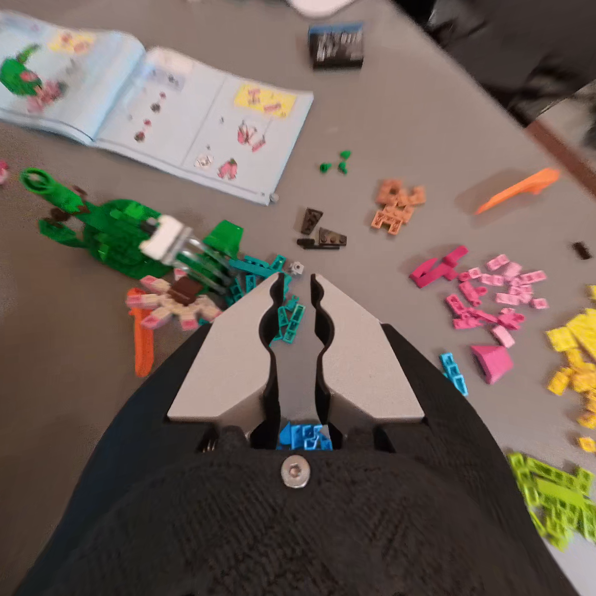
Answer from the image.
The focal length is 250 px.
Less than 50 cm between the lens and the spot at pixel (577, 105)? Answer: yes
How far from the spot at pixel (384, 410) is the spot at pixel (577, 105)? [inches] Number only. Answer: 14.6
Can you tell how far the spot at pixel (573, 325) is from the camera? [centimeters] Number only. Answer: 19.7
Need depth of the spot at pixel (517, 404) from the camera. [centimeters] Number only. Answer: 19.2
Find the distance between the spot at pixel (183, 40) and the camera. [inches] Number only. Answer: 10.8
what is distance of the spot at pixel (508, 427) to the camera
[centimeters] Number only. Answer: 18.9
